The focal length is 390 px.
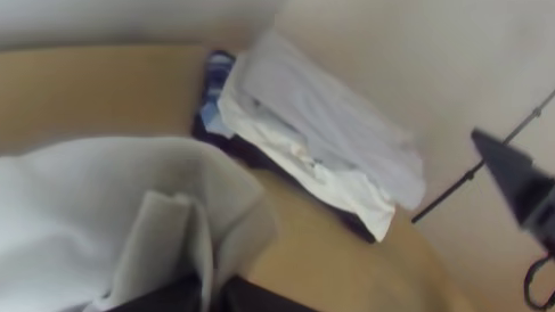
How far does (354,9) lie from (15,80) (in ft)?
3.941

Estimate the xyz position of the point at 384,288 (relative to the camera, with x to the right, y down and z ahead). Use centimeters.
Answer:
(16.0, 18.7, 53.2)

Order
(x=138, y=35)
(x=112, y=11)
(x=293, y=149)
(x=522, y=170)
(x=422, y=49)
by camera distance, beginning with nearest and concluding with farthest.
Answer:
(x=522, y=170)
(x=293, y=149)
(x=112, y=11)
(x=138, y=35)
(x=422, y=49)

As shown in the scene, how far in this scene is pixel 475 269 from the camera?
5.600 ft

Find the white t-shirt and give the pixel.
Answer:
(0,221)

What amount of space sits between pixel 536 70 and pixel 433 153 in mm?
647

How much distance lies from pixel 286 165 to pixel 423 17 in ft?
4.739

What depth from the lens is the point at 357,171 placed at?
53.3 centimetres

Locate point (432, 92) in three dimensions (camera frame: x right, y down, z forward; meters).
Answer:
(0.723, -0.295, 1.709)

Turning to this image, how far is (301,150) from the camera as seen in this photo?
52.1 cm

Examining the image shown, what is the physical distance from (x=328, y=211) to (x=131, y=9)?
0.538m

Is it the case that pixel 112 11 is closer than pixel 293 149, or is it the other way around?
pixel 293 149

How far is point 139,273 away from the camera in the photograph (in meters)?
0.096

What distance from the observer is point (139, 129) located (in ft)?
1.474

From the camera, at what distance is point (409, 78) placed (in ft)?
5.716

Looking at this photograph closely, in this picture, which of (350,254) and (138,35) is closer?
(350,254)

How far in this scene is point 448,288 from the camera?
0.652 meters

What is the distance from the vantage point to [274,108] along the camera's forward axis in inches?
19.01
